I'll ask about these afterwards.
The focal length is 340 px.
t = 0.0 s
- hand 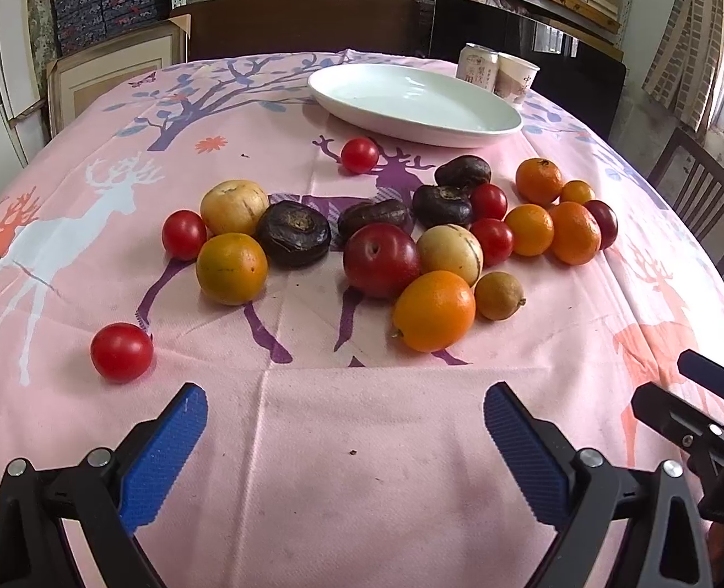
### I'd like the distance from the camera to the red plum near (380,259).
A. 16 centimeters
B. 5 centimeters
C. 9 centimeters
A

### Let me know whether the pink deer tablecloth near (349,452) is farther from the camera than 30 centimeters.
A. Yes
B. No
B

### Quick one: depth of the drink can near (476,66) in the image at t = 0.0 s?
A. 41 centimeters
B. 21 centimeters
A

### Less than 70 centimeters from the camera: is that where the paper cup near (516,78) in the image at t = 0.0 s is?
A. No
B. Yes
B

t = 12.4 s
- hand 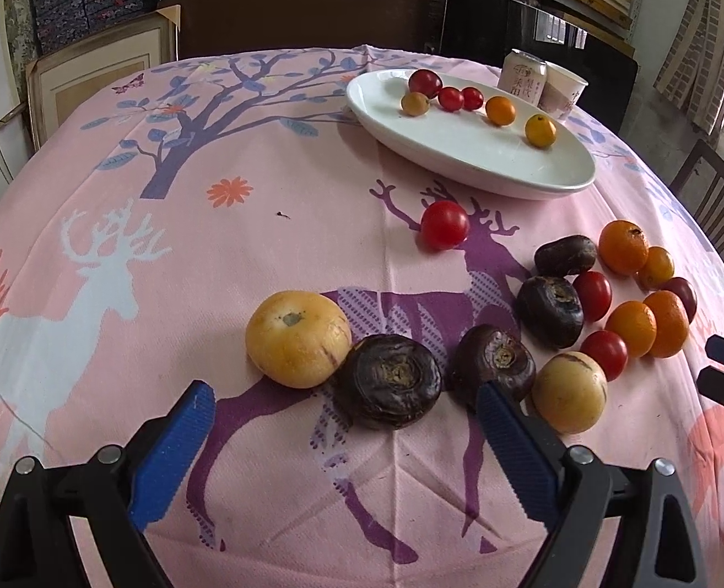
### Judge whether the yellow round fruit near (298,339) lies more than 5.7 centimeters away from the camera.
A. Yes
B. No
A

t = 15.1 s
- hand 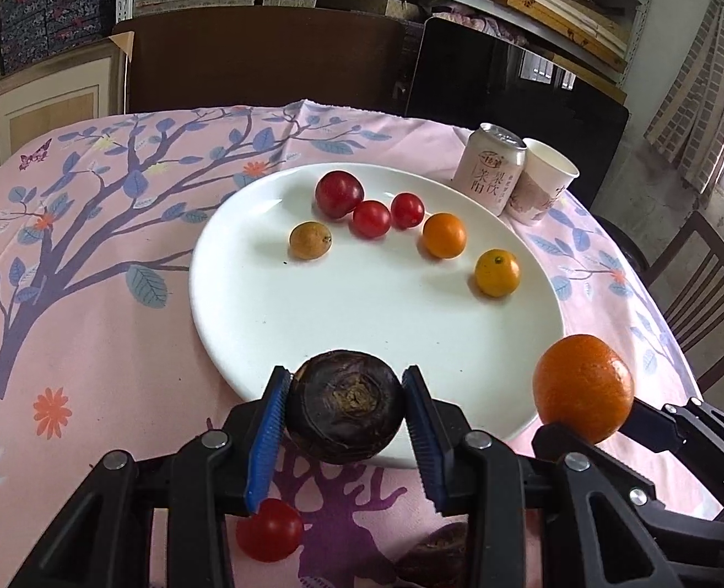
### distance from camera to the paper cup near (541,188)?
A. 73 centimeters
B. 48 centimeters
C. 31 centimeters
C

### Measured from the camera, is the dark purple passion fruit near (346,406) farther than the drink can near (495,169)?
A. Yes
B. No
B

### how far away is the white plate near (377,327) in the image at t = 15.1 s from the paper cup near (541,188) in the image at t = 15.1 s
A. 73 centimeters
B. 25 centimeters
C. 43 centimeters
B

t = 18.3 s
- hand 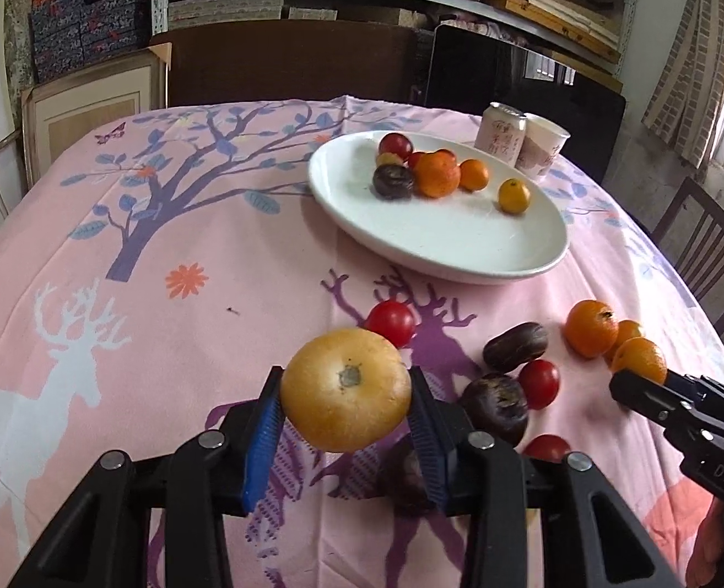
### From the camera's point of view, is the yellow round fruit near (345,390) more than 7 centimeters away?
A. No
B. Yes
B

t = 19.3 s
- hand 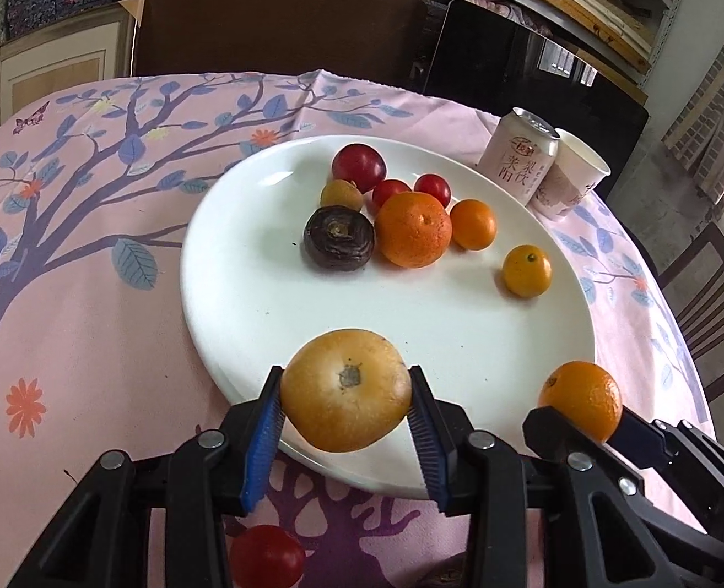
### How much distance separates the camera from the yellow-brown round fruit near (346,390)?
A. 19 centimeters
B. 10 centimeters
B

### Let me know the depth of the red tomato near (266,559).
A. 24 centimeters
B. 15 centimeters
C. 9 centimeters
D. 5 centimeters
C

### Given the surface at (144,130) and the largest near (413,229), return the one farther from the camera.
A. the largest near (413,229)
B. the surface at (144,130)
B

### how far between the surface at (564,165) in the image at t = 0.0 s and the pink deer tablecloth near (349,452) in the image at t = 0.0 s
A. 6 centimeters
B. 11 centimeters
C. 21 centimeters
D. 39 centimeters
D

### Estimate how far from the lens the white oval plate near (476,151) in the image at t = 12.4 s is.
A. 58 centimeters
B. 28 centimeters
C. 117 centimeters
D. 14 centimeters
B

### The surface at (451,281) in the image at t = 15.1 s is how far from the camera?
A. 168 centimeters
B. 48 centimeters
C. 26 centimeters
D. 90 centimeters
C

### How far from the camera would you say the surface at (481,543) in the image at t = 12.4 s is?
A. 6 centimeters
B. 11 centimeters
B

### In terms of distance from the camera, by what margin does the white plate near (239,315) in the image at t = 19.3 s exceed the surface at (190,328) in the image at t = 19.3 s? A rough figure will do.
4 centimeters

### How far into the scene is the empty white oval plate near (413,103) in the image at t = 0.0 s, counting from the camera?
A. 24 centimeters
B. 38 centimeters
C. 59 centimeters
B

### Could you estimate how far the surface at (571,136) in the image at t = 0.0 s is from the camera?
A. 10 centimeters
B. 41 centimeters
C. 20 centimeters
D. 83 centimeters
B

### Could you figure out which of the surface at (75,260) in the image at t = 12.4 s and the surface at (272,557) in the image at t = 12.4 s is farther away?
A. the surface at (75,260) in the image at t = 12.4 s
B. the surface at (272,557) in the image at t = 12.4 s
A

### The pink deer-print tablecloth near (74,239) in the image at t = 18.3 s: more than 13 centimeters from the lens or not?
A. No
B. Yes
B

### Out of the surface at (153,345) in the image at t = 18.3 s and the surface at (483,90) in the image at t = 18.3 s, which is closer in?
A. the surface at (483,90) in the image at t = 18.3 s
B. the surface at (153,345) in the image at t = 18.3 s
B

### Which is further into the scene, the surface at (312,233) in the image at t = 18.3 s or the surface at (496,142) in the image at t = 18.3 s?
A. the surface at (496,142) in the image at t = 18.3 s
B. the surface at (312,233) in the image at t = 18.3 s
A

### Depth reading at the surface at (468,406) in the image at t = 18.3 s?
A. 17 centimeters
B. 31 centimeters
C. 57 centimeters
A

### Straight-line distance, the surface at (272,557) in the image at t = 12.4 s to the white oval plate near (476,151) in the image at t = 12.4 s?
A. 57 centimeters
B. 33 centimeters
B

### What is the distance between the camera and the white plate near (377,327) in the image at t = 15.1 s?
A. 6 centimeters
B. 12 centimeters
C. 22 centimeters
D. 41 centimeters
C

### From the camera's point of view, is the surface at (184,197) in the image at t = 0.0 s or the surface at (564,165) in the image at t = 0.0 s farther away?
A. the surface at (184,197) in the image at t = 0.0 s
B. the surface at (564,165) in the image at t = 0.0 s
B

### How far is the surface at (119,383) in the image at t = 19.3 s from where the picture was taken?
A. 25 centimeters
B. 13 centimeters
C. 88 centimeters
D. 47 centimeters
B

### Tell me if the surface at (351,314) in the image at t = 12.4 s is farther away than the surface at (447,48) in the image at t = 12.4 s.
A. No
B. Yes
A

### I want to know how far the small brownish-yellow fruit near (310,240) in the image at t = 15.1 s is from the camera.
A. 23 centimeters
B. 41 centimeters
A

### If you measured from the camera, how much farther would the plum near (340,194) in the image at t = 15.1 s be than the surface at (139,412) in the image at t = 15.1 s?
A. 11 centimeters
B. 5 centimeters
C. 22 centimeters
A

